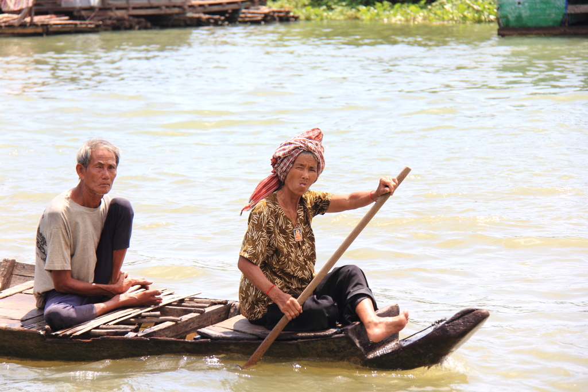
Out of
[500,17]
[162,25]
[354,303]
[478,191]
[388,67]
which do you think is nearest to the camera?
[354,303]

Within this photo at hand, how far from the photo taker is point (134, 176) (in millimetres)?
15914

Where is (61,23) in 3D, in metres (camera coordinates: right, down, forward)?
(-8.58, -6.36, 47.75)

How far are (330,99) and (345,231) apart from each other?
43.4 feet

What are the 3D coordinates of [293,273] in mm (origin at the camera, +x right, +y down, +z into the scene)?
(-4, 405, 6742)

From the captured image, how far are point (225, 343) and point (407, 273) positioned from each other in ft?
12.0

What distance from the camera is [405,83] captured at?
90.7ft

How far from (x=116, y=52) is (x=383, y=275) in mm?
30643

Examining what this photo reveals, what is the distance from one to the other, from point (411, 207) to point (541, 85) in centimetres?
1257

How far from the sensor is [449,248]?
11180 mm

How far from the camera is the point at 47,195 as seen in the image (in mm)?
14398

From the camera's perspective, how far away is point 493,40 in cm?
3972

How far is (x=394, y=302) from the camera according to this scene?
30.0 feet

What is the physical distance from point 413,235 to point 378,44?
98.2 feet

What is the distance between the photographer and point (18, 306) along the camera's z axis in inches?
295

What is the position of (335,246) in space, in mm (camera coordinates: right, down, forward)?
(364, 444, 11320)

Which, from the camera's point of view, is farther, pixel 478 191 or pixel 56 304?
pixel 478 191

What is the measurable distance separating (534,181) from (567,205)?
63.3 inches

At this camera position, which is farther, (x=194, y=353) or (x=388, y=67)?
(x=388, y=67)

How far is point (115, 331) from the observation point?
6773 millimetres

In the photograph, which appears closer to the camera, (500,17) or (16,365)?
(16,365)

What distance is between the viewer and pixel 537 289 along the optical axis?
9305 mm

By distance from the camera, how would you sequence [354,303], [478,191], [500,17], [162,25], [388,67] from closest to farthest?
[354,303] < [478,191] < [388,67] < [500,17] < [162,25]
